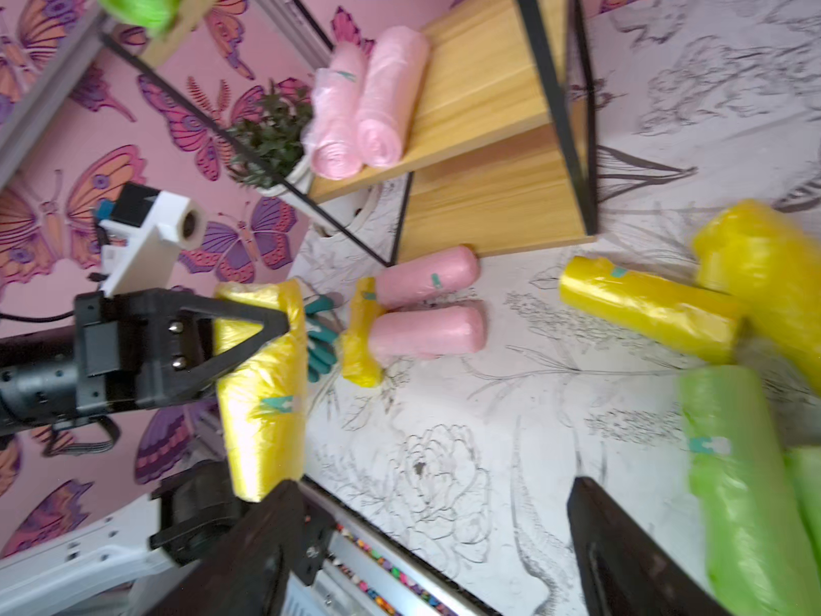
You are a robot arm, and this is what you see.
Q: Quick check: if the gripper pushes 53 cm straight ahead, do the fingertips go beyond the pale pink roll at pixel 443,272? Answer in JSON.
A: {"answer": true}
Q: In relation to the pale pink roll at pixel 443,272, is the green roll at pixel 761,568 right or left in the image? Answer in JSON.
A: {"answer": "right"}
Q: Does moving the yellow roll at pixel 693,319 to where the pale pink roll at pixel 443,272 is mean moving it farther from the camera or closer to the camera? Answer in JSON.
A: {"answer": "farther"}
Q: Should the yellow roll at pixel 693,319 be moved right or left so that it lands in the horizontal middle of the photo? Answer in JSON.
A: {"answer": "left"}
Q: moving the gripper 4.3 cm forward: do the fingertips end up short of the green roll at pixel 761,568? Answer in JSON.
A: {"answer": true}
